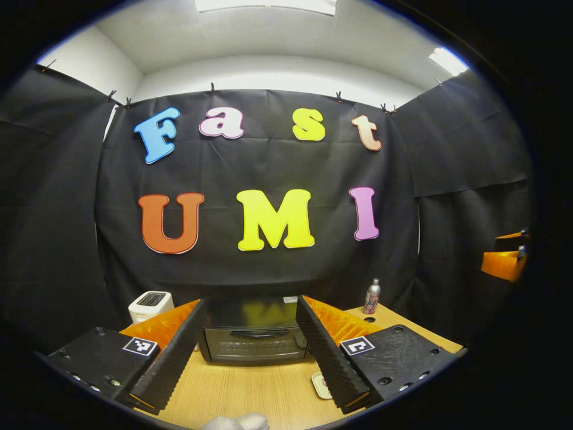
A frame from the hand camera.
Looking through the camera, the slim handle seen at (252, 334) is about 33.1 centimeters away.
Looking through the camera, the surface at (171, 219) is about 68.8 centimeters away.
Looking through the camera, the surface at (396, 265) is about 86.2 centimeters away.
